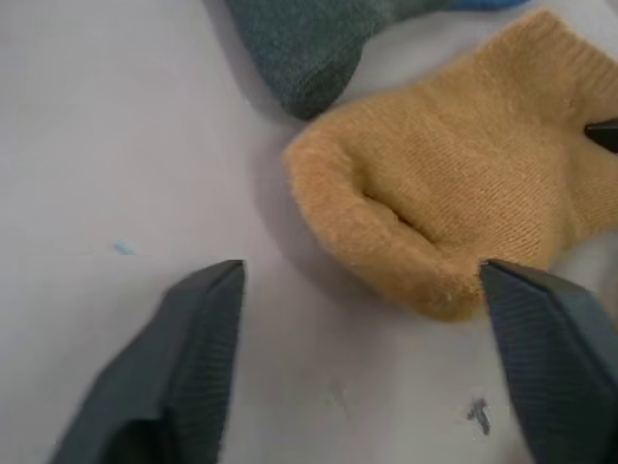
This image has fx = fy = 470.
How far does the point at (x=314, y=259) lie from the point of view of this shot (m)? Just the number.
0.114
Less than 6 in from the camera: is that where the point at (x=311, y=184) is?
Yep.
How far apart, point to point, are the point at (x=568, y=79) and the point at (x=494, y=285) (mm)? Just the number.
121
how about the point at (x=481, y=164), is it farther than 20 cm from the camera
Nope.
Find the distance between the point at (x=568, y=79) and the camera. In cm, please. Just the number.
17.7
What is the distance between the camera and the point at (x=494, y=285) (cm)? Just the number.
9.9
